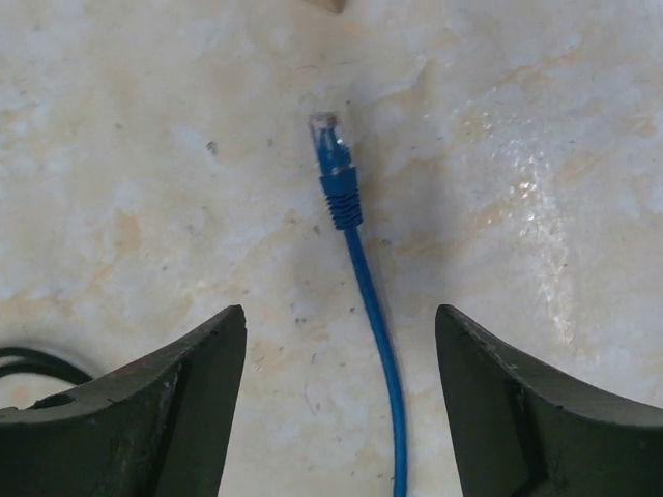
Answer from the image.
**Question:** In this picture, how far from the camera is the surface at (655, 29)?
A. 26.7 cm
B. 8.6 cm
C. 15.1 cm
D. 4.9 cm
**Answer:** C

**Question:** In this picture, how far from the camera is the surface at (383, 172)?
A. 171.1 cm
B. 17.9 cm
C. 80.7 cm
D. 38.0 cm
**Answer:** B

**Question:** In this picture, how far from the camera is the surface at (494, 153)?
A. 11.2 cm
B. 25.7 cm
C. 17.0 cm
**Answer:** C

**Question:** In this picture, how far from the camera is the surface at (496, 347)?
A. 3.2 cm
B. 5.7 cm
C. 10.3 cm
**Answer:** C

